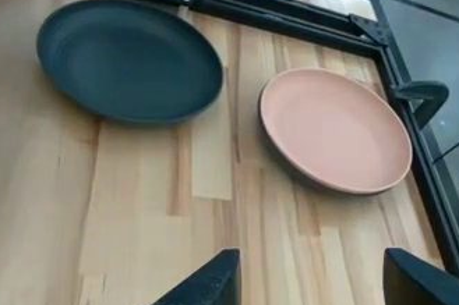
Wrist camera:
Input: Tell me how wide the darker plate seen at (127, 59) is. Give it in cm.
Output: 19.4 cm
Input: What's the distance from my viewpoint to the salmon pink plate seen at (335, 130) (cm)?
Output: 59.0 cm
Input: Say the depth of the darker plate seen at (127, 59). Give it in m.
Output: 0.513 m
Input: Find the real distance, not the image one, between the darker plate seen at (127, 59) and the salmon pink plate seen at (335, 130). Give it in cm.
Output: 26.8 cm
